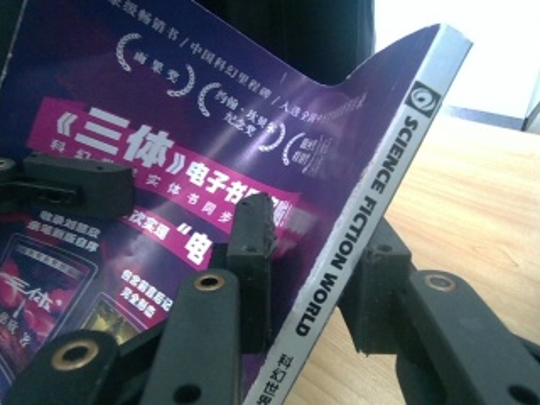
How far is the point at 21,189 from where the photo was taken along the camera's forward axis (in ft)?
0.467

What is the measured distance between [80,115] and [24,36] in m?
0.034

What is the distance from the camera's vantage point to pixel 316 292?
7.1 centimetres

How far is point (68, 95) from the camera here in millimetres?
150

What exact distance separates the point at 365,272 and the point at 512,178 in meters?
0.348

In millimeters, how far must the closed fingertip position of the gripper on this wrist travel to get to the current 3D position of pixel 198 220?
64

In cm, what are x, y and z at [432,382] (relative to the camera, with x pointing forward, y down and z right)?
(6.2, 3.1, 2.8)

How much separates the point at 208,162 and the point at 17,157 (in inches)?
3.13

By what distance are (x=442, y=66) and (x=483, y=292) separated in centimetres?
23.2

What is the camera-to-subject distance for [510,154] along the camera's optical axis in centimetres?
37.9

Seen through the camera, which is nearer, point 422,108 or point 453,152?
point 422,108

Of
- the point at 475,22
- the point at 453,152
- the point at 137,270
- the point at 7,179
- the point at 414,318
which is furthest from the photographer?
the point at 475,22

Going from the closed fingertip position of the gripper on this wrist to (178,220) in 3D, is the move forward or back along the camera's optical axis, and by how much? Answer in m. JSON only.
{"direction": "forward", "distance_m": 0.050}

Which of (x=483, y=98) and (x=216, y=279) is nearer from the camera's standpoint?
(x=216, y=279)

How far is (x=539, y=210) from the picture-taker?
1.010 feet

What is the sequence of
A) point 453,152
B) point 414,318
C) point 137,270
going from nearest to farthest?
point 414,318 < point 137,270 < point 453,152

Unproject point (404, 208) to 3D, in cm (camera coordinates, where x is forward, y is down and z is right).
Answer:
(33.0, 0.5, 12.1)

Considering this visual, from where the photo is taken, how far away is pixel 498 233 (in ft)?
0.959

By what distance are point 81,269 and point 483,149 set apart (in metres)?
0.398

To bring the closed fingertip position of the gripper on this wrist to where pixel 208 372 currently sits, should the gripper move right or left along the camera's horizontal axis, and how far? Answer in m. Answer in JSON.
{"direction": "left", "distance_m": 0.017}

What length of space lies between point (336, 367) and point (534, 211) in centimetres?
22.2

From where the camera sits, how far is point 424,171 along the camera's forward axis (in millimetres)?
373

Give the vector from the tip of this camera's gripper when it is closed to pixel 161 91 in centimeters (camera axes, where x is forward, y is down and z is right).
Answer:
(4.4, -5.4, -5.6)

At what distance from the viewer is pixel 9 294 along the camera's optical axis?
6.45 inches

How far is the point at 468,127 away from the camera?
434 mm

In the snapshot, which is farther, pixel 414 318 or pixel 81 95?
pixel 81 95

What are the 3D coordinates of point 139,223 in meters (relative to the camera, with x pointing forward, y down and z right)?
(0.163, 0.009, -0.058)
